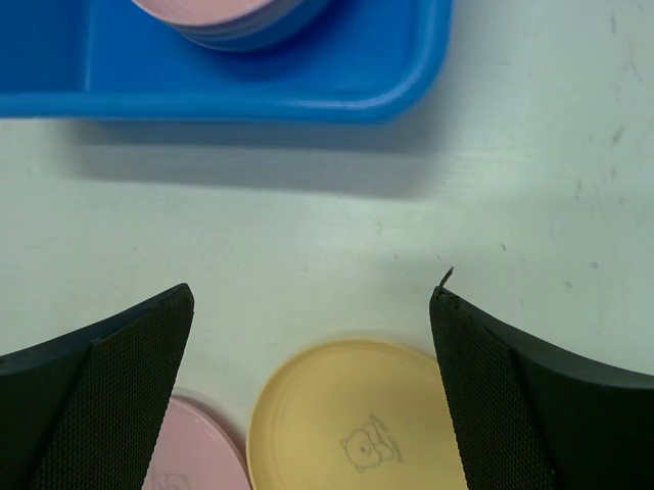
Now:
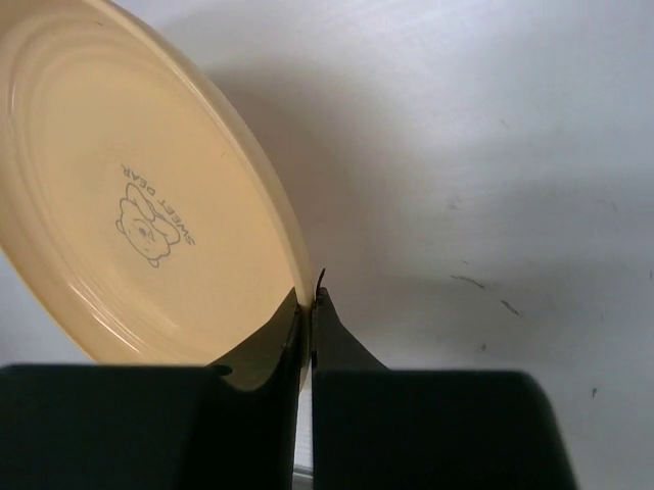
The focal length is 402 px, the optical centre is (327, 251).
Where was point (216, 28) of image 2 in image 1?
[357, 289]
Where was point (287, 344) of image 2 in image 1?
on the gripper
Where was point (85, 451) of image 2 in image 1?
on the gripper
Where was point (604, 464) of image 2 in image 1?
out of view
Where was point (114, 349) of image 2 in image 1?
out of view
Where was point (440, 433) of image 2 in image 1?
on the gripper
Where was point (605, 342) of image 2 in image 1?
out of view
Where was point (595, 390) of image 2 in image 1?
out of view
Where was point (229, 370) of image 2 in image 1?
on the gripper
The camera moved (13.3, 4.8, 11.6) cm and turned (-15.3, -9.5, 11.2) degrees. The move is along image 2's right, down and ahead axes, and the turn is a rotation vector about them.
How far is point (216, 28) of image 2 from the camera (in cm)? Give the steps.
Same point in image 1: (357, 289)
Lens distortion: small
Corrected for the turn = (357, 289) rotated by (15.3, 9.5, -11.2) degrees = (423, 167)
Shift in x = 423 - 216 = 207 px
Pixels from centre = 423 - 327 = 96 px
Depth = (focal length × move right - pixels from centre × move ahead) / shift = (402 × 13.3 - 96 × 11.6) / 207 = (5346.6 - 1113.6) / 207 = 4233 / 207 = 20.4 cm
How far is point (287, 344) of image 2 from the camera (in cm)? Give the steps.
Same point in image 1: it moves with the camera, so can't triangulate
Depth ≈ 9.1 cm
